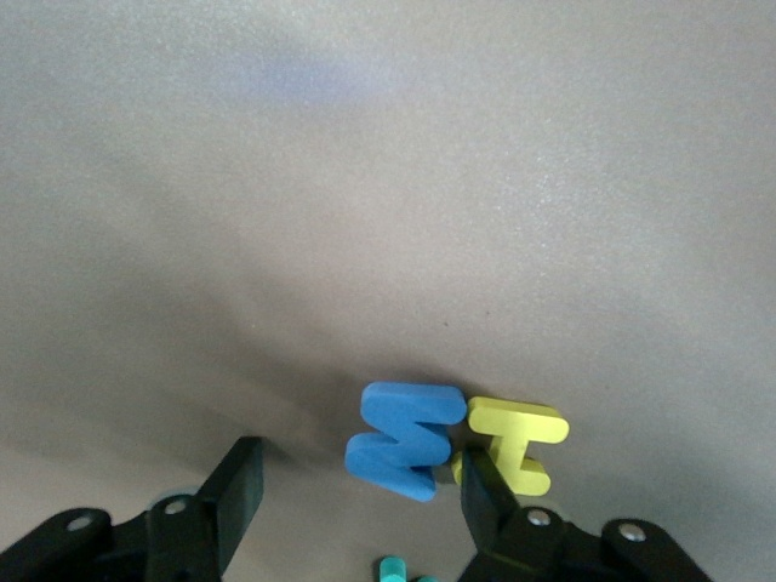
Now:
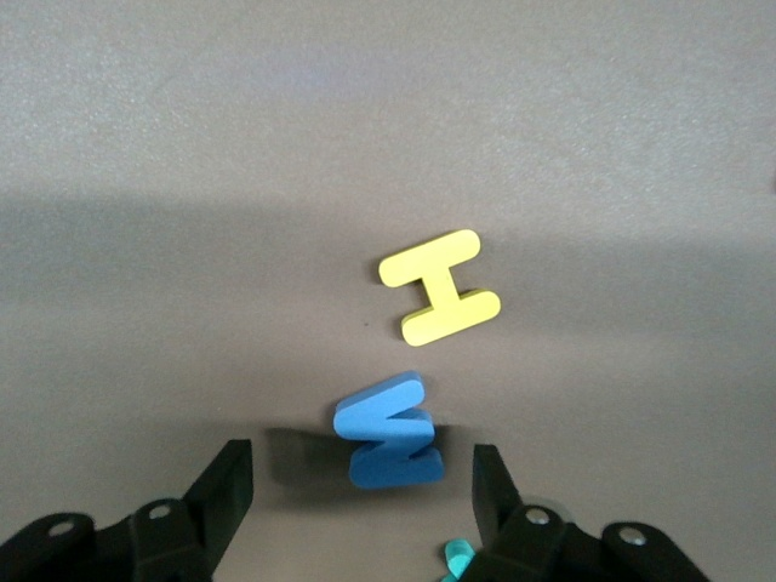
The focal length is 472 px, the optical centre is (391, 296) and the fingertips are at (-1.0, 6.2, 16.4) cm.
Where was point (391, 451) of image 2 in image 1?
[399, 453]
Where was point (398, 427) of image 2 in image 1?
[419, 435]
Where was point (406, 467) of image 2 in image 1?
[402, 475]
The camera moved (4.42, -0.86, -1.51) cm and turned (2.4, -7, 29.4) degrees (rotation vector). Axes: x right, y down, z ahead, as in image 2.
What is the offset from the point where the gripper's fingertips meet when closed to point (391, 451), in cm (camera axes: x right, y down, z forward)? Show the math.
Same point in image 1: (399, 453)
Lens distortion: small
Corrected for the turn = (399, 453) rotated by (-2.4, 7, -29.4) degrees = (539, 438)
Shift in x = 539 − 391 = 148 px
Pixels from centre = 539 − 391 = 148 px
Depth = (focal length × move right − pixels from centre × move ahead) ÷ shift = (472 × 4.42 − 148 × (-1.51)) ÷ 148 = (2086.24 − (-223.48)) ÷ 148 = 2309.72 ÷ 148 = 15.6 cm
Right of the camera = (x − centre x) × depth ÷ focal length = (391 − 391) × 15.6 ÷ 472 = 0.0 cm
Down from the camera = (y − centre y) × depth ÷ focal length = (451 − 296) × 15.6 ÷ 472 = 5.1 cm
From the fingertips = (right, down, depth) − fingertips = (0.0, 5.1, 15.6) − (-1.0, 6.2, 16.4) = (1.0, -1.1, -0.8) cm
If I closed now, would that point be between the fingertips? maybe
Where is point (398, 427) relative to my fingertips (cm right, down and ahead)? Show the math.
Same point in image 1: (419, 435)
Lens distortion: small
Corrected for the turn = (419, 435) rotated by (-2.4, 7, -29.4) degrees = (548, 412)
Shift in x = 548 − 398 = 150 px
Pixels from centre = 548 − 391 = 157 px
Depth = (focal length × move right − pixels from centre × move ahead) ÷ shift = (472 × 4.42 − 157 × (-1.51)) ÷ 150 = (2086.24 − (-237.07)) ÷ 150 = 2323.31 ÷ 150 = 15.5 cm
Right of the camera = (x − centre x) × depth ÷ focal length = (398 − 391) × 15.5 ÷ 472 = 0.2 cm
Down from the camera = (y − centre y) × depth ÷ focal length = (427 − 296) × 15.5 ÷ 472 = 4.3 cm
From the fingertips = (right, down, depth) − fingertips = (0.2, 4.3, 15.5) − (-1.0, 6.2, 16.4) = (1.2, -1.9, -0.9) cm
If I closed now, would that point be between the fingertips? no
